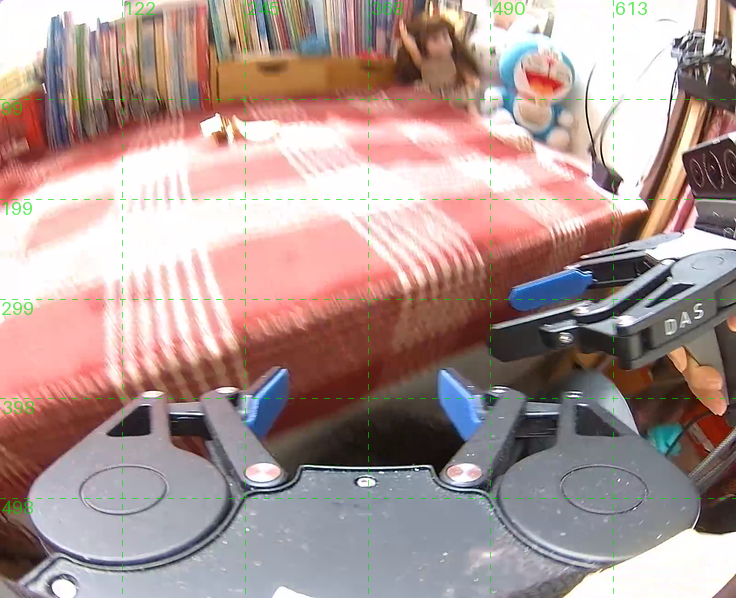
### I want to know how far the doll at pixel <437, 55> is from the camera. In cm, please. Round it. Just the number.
65

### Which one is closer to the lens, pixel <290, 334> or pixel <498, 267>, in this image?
pixel <290, 334>

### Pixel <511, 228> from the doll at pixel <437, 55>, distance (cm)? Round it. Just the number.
58

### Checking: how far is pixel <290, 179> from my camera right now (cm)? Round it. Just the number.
34

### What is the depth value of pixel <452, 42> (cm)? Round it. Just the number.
63

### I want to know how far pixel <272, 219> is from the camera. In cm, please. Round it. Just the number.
28

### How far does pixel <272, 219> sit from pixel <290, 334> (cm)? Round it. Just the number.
12

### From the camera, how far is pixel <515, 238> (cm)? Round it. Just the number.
31

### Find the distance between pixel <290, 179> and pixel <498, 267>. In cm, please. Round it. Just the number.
23

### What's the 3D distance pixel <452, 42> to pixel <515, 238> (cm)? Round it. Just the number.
61

